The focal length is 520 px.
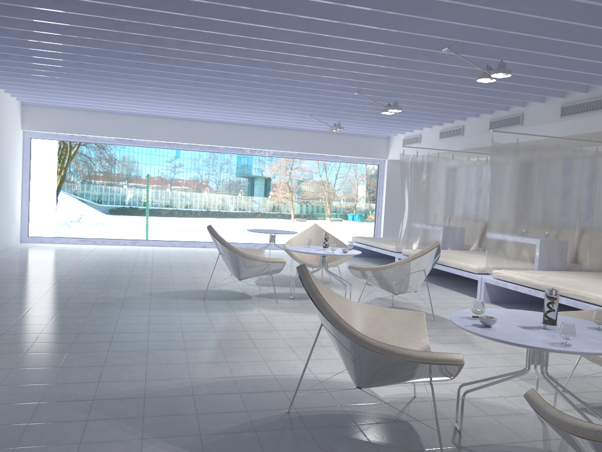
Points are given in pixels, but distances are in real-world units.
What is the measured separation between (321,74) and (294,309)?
2.61 m

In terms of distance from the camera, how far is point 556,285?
4944 mm

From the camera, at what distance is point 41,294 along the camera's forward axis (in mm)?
5119

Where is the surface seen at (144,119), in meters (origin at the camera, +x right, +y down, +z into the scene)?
(-2.90, -1.98, 9.68)

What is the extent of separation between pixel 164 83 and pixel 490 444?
227 inches

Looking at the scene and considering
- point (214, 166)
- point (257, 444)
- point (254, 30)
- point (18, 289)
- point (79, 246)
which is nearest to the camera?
point (257, 444)

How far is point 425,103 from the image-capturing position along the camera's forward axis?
288 inches

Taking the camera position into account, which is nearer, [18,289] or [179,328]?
[179,328]

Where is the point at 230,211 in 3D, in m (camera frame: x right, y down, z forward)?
(-1.63, -0.33, 11.99)

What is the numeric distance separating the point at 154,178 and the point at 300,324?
26.1ft

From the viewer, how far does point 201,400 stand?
273cm

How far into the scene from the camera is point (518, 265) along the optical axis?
6184 mm

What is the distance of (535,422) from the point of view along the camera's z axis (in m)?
2.68

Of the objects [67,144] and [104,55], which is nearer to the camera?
[104,55]

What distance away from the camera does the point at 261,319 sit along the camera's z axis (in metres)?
4.61

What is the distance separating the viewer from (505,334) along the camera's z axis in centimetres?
231

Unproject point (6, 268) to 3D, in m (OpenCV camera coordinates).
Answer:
(-3.69, 0.53, 6.53)

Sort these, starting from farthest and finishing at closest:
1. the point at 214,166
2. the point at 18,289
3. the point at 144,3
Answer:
the point at 214,166, the point at 18,289, the point at 144,3

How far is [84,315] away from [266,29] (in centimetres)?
290

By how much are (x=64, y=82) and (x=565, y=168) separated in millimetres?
6518

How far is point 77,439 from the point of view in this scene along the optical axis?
2.23 metres

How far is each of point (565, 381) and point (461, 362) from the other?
1639mm

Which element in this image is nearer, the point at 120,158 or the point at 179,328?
the point at 179,328
